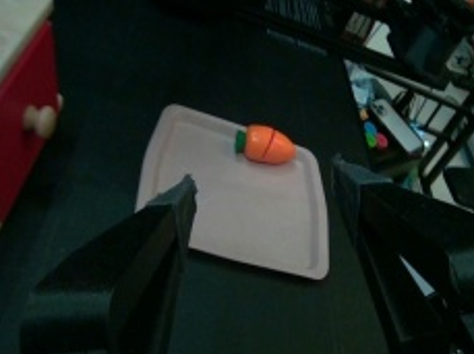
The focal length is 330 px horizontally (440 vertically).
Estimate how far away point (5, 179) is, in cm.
27.6
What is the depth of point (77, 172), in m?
0.358
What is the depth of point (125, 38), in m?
0.503
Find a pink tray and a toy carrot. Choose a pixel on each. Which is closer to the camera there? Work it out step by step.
Pink tray: at (222, 220), depth ≈ 38.4 cm
Toy carrot: at (263, 141), depth ≈ 43.7 cm
Depths: 38.4 < 43.7
Closer: pink tray
